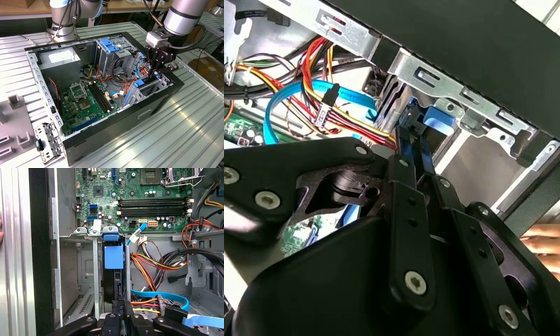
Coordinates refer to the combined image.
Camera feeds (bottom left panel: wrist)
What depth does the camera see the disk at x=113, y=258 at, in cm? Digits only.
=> 15.9
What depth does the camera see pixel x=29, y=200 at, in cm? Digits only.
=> 14.3
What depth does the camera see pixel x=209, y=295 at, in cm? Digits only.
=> 24.4
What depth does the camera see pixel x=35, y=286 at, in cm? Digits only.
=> 14.6
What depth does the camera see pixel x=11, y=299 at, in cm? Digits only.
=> 33.0
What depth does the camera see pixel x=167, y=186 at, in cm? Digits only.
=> 28.9
